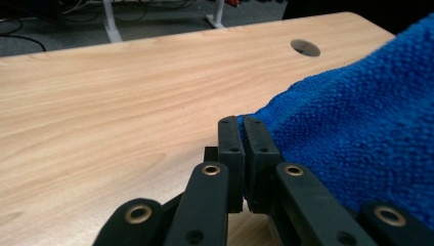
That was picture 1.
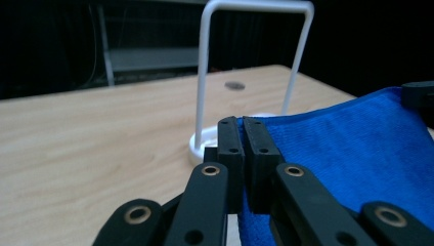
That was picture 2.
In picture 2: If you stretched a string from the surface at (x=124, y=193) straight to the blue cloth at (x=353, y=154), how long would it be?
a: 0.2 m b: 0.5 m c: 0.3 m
a: 0.2 m

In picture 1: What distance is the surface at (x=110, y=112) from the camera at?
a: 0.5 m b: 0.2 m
b: 0.2 m

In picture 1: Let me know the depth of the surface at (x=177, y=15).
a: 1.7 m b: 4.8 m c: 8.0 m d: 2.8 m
a: 1.7 m

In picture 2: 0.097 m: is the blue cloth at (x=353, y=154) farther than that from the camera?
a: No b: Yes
b: Yes

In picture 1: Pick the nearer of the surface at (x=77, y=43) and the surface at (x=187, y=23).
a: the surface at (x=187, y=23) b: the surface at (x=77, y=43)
b: the surface at (x=77, y=43)

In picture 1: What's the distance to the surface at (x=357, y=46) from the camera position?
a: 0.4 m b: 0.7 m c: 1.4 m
a: 0.4 m

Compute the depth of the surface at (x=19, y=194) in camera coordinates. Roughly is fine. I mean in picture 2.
0.2 m

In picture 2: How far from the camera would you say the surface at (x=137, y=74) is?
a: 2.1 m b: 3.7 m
a: 2.1 m

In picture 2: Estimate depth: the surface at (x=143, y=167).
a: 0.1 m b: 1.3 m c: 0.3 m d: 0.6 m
c: 0.3 m

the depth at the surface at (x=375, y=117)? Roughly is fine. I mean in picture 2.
0.2 m

